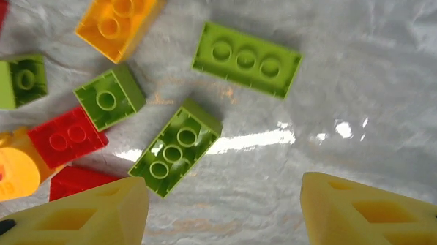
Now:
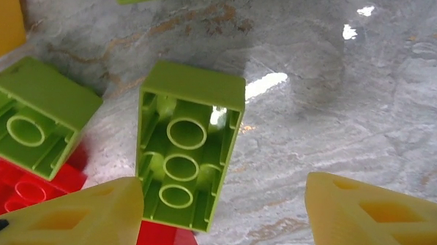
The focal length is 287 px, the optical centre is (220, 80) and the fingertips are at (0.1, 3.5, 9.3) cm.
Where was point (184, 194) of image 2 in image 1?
[164, 170]
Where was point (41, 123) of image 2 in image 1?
[118, 100]
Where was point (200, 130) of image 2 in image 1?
[194, 138]
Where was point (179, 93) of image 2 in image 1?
[195, 115]
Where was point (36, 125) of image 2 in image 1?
[114, 100]
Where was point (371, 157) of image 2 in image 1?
[263, 195]
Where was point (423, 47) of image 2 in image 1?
[303, 146]
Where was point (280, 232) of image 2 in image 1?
[194, 229]
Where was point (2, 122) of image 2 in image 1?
[96, 90]
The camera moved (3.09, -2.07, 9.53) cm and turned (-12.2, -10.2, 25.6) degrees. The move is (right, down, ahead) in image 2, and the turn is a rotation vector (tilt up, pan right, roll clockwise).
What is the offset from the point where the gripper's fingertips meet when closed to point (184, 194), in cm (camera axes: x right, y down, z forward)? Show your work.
In image 1: (164, 170)
Lens distortion: small
With the camera's turn undone = (164, 170) rotated by (12.2, 10.2, -25.6) degrees = (244, 111)
Disparity in y = 111 − 194 = -83 px
Pixels from centre = 111 − 80 = 31 px
Depth = (focal length × move down − pixels from centre × move ahead) ÷ disparity = (287 × (-2.07) − 31 × 9.53) ÷ (-83) = (-594.09 − 295.43) ÷ (-83) = -889.52 ÷ (-83) = 10.7 cm
Right of the camera = (x − centre x) × depth ÷ focal length = (184 − 220) × 10.7 ÷ 287 = -1.3 cm
Down from the camera = (y − centre y) × depth ÷ focal length = (194 − 80) × 10.7 ÷ 287 = 4.3 cm
Offset = (right, down, depth) − fingertips = (-1.3, 4.3, 10.7) − (0.1, 3.5, 9.3) = (-1.4, 0.8, 1.4) cm
Between the fingers? maybe
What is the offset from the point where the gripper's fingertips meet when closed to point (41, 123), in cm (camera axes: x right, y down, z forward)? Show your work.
In image 1: (118, 100)
Lens distortion: small
With the camera's turn undone = (118, 100) rotated by (12.2, 10.2, -25.6) degrees = (176, 70)
Disparity in x = 176 − 41 = 135 px
Pixels from centre = 176 − 220 = -44 px
Depth = (focal length × move right − pixels from centre × move ahead) ÷ disparity = (287 × 3.09 − (-44) × 9.53) ÷ 135 = (886.83 − (-419.32)) ÷ 135 = 1306.15 ÷ 135 = 9.7 cm
Right of the camera = (x − centre x) × depth ÷ focal length = (41 − 220) × 9.7 ÷ 287 = -6.0 cm
Down from the camera = (y − centre y) × depth ÷ focal length = (123 − 80) × 9.7 ÷ 287 = 1.5 cm
Offset = (right, down, depth) − fingertips = (-6.0, 1.5, 9.7) − (0.1, 3.5, 9.3) = (-6.1, -2.0, 0.4) cm
Between the fingers? no
